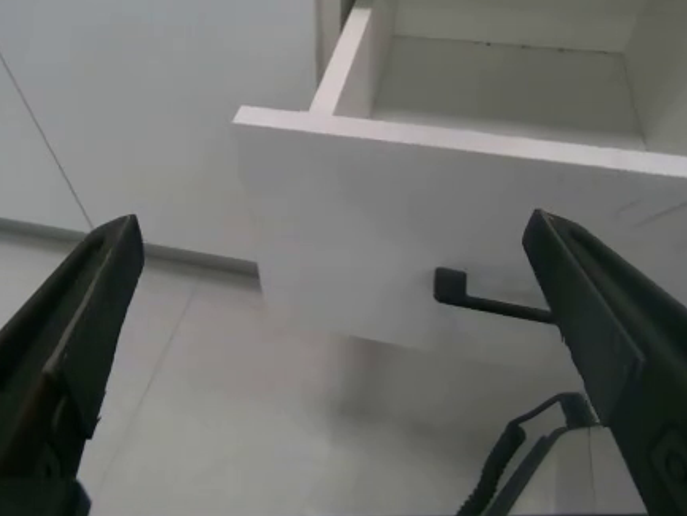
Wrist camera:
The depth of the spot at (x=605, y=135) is 56.2 cm.
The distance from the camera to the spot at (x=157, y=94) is 57.1 cm.
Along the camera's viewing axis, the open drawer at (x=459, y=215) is 32.3 cm out.
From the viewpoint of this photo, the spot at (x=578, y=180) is 28.9 cm away.
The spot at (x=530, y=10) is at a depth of 63.3 cm.
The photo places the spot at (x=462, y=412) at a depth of 73.4 cm.
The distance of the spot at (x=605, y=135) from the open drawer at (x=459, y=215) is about 32.5 cm.
